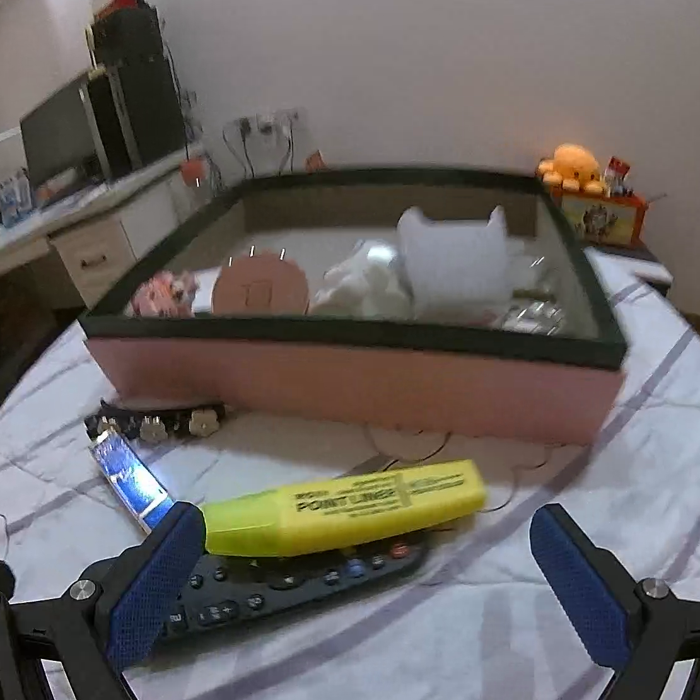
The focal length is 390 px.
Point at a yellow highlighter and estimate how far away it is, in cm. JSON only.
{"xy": [304, 518], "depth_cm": 12.6}
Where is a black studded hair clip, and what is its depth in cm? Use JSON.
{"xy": [199, 421], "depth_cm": 18.3}
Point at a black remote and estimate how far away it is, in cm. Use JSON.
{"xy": [227, 592], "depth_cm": 12.1}
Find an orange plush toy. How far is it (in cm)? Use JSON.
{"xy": [574, 168], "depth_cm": 81.8}
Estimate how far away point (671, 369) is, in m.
0.183
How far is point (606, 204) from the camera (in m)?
0.852
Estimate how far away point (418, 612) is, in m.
0.121
